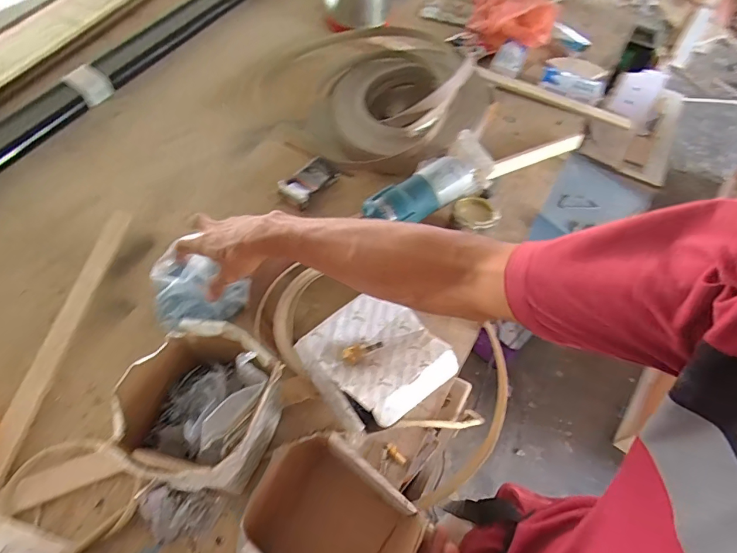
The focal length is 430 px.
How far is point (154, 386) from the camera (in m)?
0.407
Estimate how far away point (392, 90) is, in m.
0.786
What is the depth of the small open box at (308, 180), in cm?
74.4
